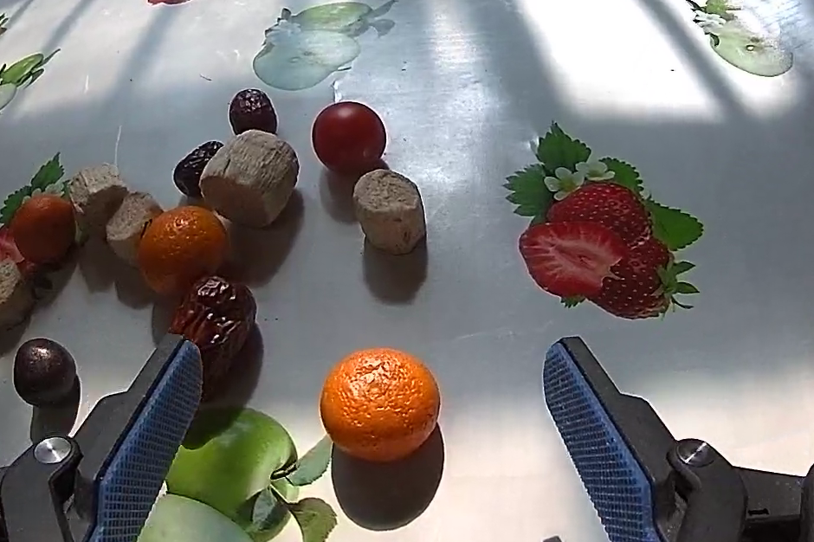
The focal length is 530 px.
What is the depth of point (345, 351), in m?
0.173
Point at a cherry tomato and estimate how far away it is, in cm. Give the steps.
Location: (347, 137)
Edges: (312, 137), (385, 137)
Size in the image = 385 - 312 = 73 px
True size ≈ 3.0 cm
Depth = focal length × true size / size in the image = 530 × 3.0 / 73 = 21.8 cm
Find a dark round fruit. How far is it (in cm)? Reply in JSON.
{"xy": [44, 367], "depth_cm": 16.1}
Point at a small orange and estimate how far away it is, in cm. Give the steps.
Location: (381, 399)
Edges: (320, 404), (439, 404)
Size in the image = 439 - 320 = 119 px
True size ≈ 3.3 cm
Depth = focal length × true size / size in the image = 530 × 3.3 / 119 = 14.7 cm
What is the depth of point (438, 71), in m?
0.263
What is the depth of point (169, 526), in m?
0.138
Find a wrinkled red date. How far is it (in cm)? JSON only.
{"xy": [213, 312], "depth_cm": 16.4}
